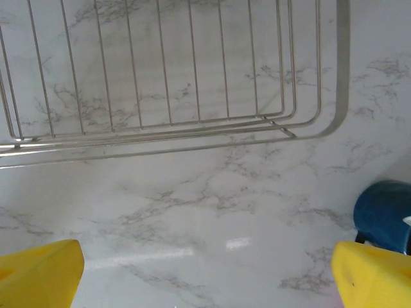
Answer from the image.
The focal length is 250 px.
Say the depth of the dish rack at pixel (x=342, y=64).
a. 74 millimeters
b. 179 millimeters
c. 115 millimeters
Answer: b
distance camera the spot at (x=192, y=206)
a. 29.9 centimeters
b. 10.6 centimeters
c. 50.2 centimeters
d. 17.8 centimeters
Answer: a
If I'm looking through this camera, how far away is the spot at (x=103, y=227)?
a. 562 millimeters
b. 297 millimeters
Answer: b
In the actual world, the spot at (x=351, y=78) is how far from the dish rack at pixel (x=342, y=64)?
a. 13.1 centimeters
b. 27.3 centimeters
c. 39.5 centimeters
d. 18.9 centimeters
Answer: a
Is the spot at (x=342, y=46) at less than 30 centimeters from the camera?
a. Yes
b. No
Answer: a
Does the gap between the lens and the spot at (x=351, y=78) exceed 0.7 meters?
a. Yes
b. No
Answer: b
